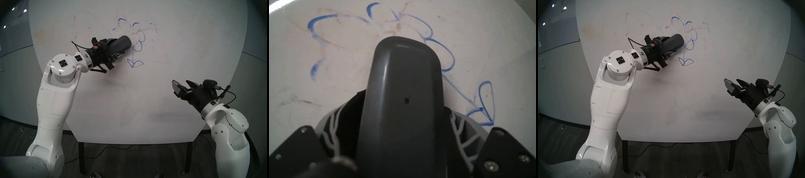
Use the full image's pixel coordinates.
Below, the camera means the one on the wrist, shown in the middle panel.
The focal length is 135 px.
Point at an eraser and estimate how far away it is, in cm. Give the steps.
Pixel: (402, 98)
Opposite edges: (360, 123), (440, 123)
Size in the image = 440 - 360 = 80 px
Real size ~ 5.4 cm
Depth = focal length * real size / size in the image = 135 * 5.4 / 80 = 9.1 cm
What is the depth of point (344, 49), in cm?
12.2
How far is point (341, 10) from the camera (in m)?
0.139
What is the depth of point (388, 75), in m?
0.093
